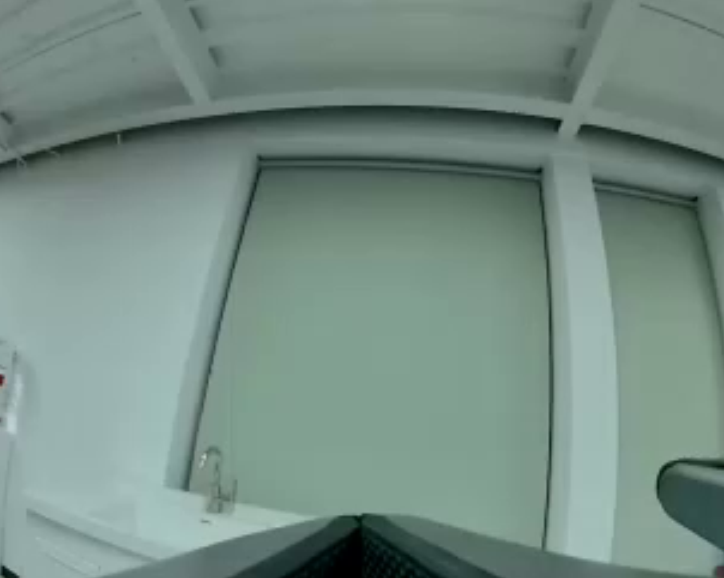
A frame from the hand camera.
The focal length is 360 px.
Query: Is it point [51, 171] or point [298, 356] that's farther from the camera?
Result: point [51, 171]
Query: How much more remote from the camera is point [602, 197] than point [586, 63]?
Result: 0.39m
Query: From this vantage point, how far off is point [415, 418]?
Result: 1.41m
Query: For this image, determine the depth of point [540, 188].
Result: 1.82m
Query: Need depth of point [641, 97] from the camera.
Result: 1.53m
